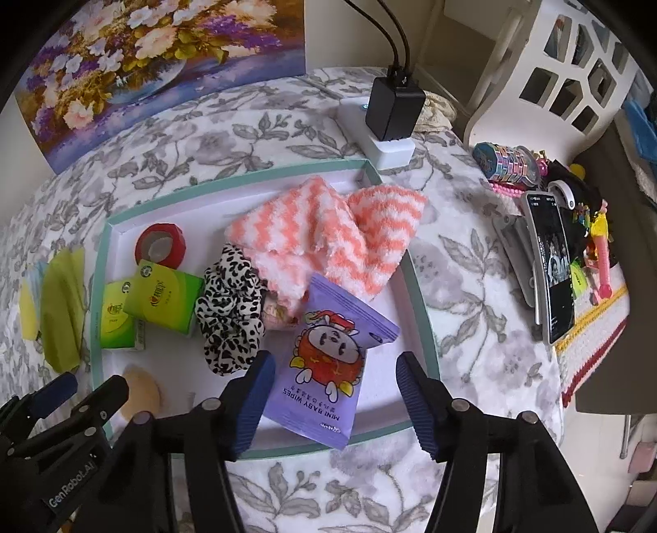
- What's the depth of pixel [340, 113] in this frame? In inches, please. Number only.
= 10.6
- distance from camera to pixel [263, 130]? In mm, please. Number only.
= 268
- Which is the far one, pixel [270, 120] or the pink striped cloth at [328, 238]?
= pixel [270, 120]
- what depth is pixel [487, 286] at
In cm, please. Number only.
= 22.2
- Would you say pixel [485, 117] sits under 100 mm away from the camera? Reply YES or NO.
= NO
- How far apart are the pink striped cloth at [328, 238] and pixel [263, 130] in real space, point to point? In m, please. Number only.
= 0.225
